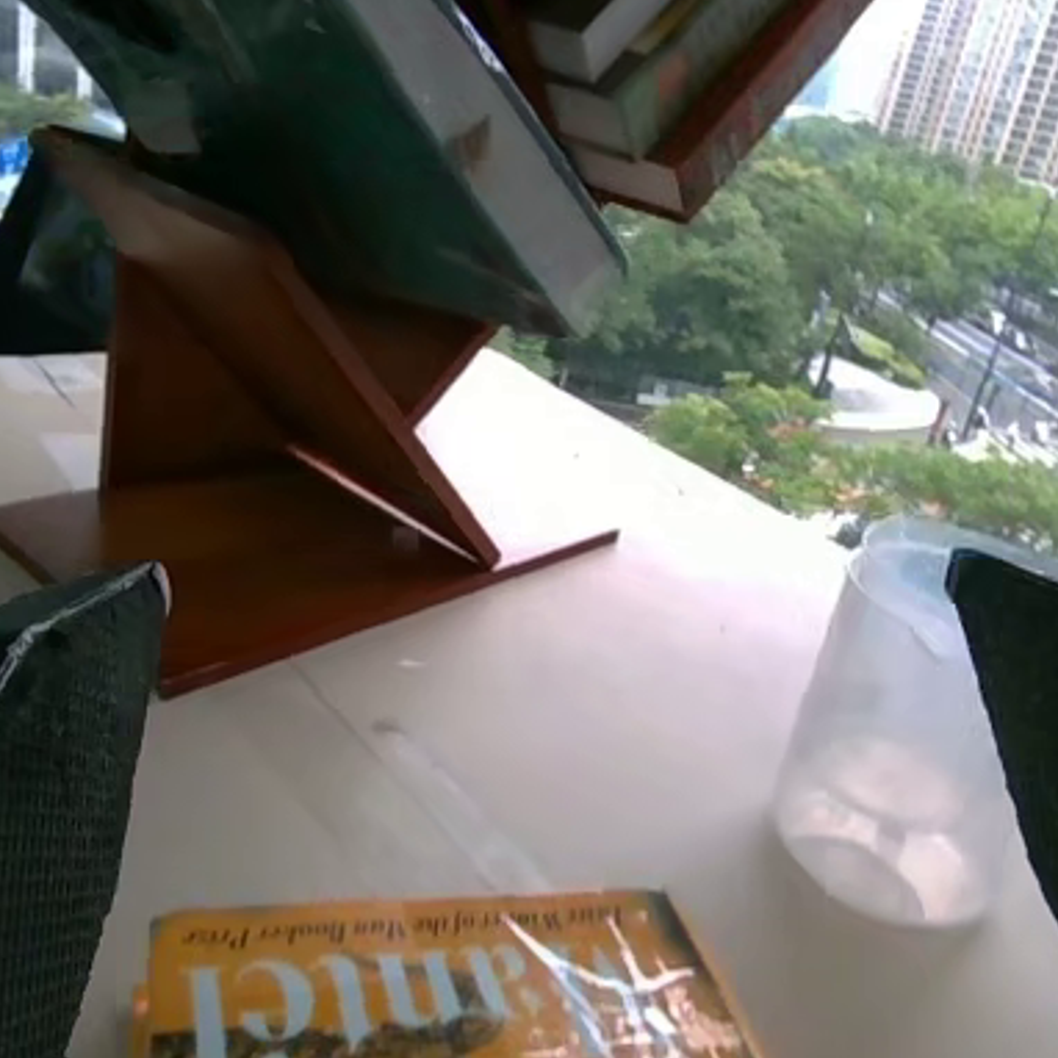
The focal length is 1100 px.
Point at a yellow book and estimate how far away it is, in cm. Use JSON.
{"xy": [505, 1012], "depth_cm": 27.4}
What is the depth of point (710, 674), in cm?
49.9
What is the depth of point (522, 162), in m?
0.327
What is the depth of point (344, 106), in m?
0.319
